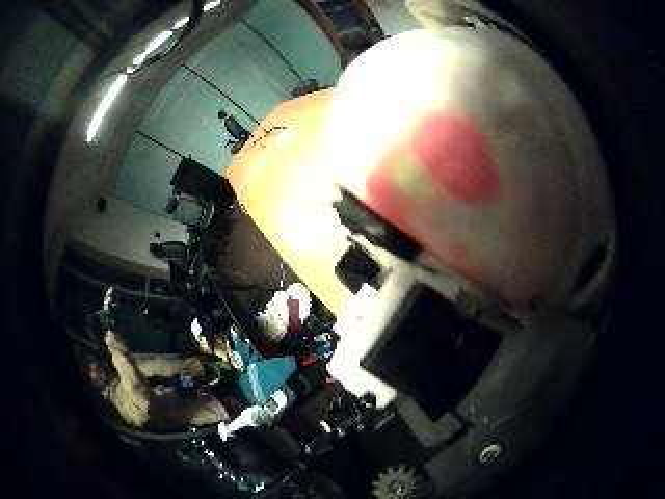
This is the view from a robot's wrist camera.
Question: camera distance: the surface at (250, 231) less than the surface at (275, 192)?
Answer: no

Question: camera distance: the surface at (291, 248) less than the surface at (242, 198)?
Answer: yes

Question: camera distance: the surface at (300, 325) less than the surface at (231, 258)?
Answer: yes

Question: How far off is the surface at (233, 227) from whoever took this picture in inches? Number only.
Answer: 104.8

